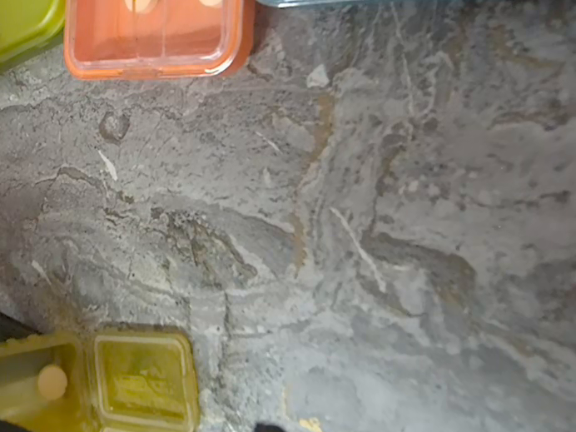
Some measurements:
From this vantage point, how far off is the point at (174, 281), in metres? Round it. Roughly 0.19 metres
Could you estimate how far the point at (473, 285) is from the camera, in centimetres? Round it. Roughly 15 centimetres
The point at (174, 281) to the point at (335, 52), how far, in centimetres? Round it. Roughly 8 centimetres
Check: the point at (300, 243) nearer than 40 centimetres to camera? Yes
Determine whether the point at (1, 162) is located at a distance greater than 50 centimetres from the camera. No
